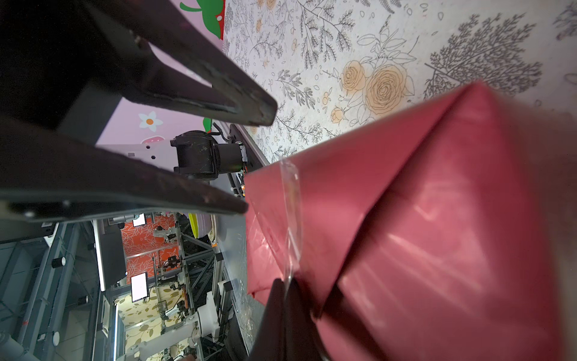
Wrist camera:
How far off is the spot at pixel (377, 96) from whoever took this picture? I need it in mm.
188 mm.
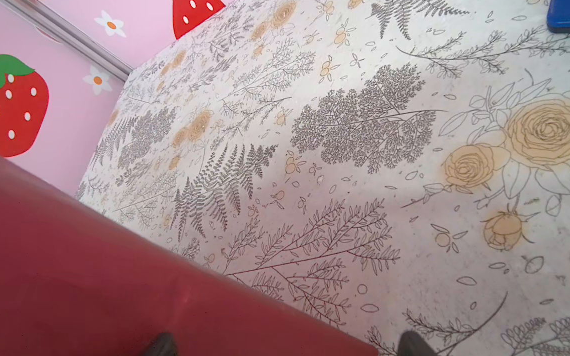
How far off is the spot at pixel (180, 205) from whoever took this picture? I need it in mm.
389 mm.
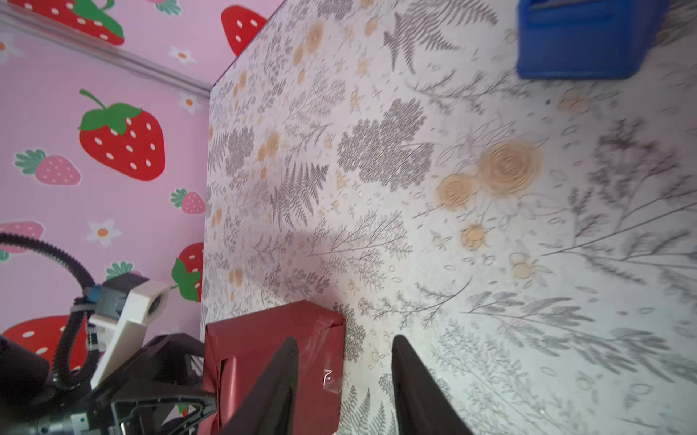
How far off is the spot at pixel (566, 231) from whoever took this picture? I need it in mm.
160 mm.
